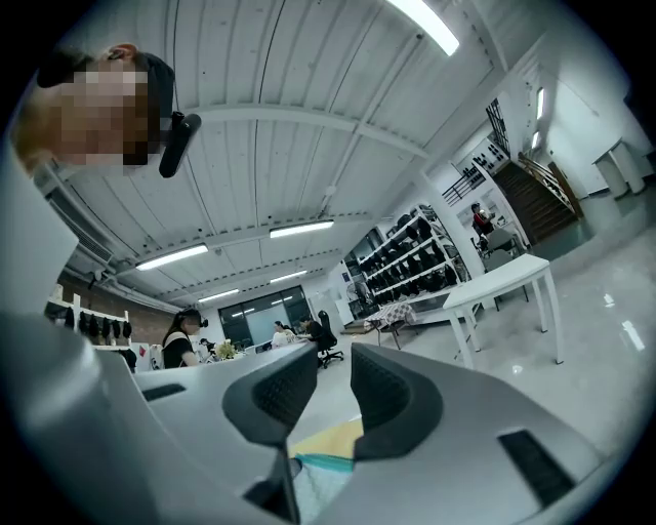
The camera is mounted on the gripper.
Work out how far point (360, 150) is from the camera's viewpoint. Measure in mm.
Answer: Around 1918 mm
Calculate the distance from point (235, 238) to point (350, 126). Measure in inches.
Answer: Around 93.3 in
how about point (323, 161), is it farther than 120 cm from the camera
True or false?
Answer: True
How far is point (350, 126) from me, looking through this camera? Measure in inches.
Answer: Around 52.9 in
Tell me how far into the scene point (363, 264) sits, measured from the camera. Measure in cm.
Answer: Around 366.2 cm
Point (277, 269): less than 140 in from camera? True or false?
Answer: False
